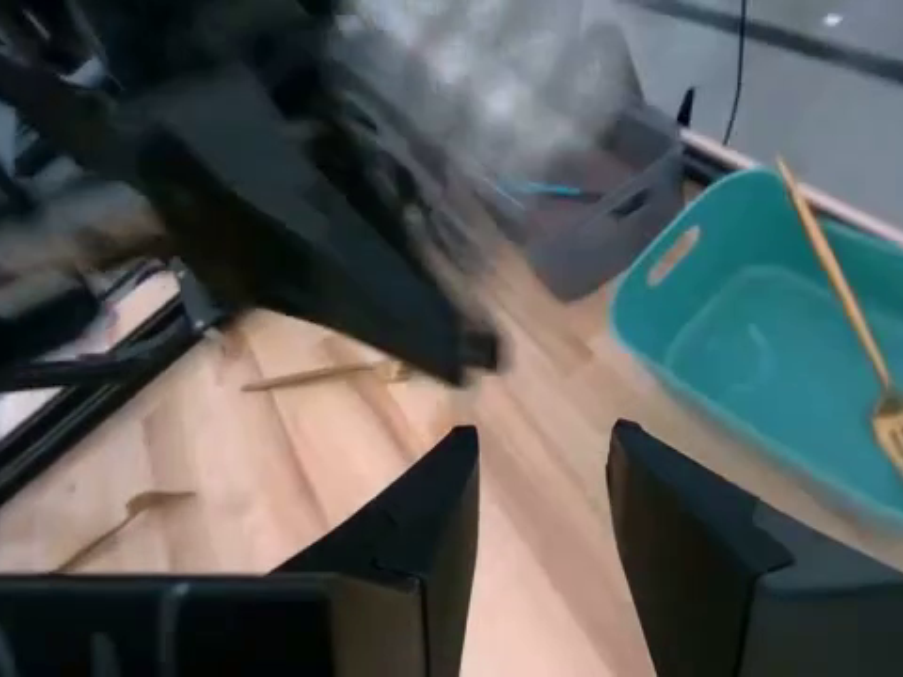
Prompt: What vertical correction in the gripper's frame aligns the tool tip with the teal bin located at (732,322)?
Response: 7.3 cm down

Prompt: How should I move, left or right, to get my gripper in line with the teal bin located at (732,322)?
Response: right

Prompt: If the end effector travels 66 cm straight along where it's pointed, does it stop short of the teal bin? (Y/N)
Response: N

